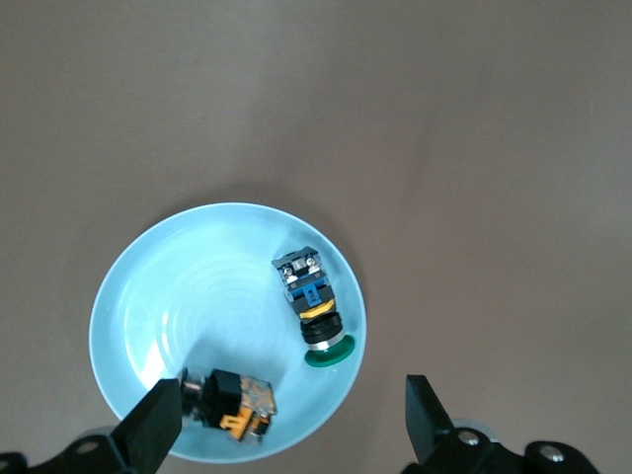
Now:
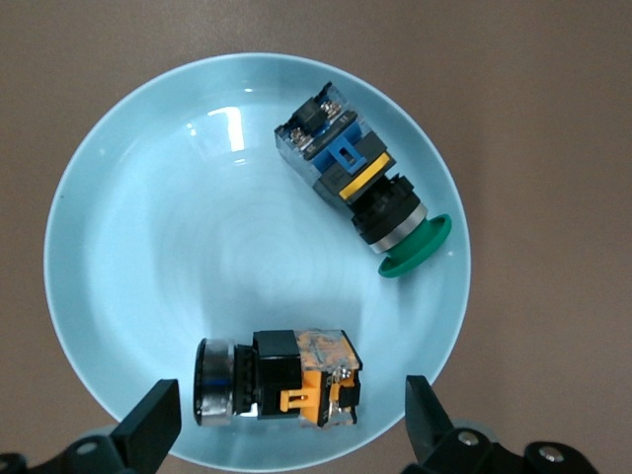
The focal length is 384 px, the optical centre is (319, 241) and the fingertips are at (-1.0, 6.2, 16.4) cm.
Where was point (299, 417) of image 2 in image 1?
[229, 433]
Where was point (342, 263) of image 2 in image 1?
[284, 341]
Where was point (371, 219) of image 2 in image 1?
[312, 332]
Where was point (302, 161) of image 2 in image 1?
[286, 290]
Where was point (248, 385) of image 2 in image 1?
[206, 406]
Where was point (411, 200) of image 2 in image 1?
[338, 328]
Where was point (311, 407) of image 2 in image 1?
[238, 429]
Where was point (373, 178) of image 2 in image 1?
[321, 313]
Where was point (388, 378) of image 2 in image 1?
[287, 420]
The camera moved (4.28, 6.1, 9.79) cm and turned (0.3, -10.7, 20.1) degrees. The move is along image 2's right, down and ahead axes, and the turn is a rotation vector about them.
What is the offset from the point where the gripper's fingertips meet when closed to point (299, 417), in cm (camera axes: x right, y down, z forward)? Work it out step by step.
Match in image 1: (229, 433)
Lens distortion: small
Without the rotation = (229, 433) rotated by (-0.3, 10.7, -20.1) degrees = (371, 440)
Disparity in x = 371 - 299 = 72 px
Pixels from centre = 371 - 319 = 52 px
Depth = (focal length * move right - pixels from centre * move ahead) / disparity = (384 * 4.28 - 52 * 9.79) / 72 = (1643.52 - 509.08) / 72 = 1134.44 / 72 = 15.8 cm
Right of the camera = (x - centre x) * depth / focal length = (299 - 319) * 15.8 / 384 = -0.8 cm
Down from the camera = (y - centre y) * depth / focal length = (417 - 241) * 15.8 / 384 = 7.2 cm
Offset = (right, down, depth) - fingertips = (-0.8, 7.2, 15.8) - (-1.0, 6.2, 16.4) = (0.2, 1.0, -0.6) cm
If I closed now, would that point be between the fingertips? yes
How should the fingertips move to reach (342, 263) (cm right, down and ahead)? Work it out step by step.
Match in image 1: (284, 341)
Lens distortion: small
Without the rotation = (284, 341) rotated by (-0.3, 10.7, -20.1) degrees = (392, 337)
Disparity in y = 337 - 263 = 74 px
Pixels from centre = 337 - 241 = 96 px
Depth = (focal length * move down - pixels from centre * move ahead) / disparity = (384 * 6.1 - 96 * 9.79) / 74 = (2342.4 - 939.84) / 74 = 1402.56 / 74 = 19.0 cm
Right of the camera = (x - centre x) * depth / focal length = (342 - 319) * 19.0 / 384 = 1.1 cm
Down from the camera = (y - centre y) * depth / focal length = (263 - 241) * 19.0 / 384 = 1.1 cm
Offset = (right, down, depth) - fingertips = (1.1, 1.1, 19.0) - (-1.0, 6.2, 16.4) = (2.1, -5.1, 2.6) cm
If I closed now, would that point be between the fingertips? no
